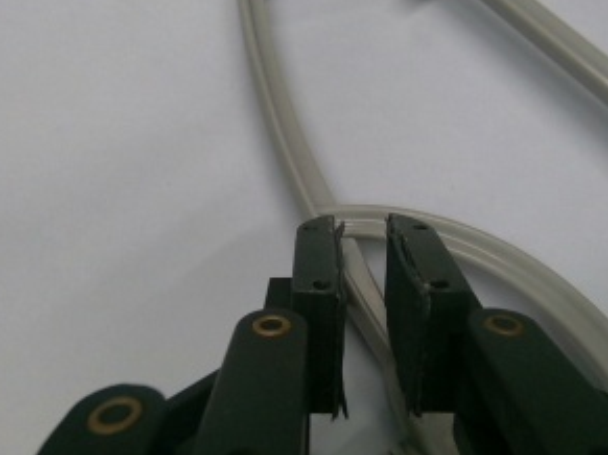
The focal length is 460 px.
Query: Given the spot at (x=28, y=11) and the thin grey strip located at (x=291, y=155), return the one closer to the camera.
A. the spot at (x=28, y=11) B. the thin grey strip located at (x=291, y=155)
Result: B. the thin grey strip located at (x=291, y=155)
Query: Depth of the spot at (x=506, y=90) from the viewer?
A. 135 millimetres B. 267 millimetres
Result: A. 135 millimetres
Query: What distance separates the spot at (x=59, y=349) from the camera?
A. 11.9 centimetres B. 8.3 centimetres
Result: A. 11.9 centimetres
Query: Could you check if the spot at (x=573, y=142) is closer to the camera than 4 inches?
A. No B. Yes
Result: A. No
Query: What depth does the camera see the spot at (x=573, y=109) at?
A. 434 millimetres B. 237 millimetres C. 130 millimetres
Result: C. 130 millimetres
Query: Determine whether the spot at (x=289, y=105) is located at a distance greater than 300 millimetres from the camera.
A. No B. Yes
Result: A. No
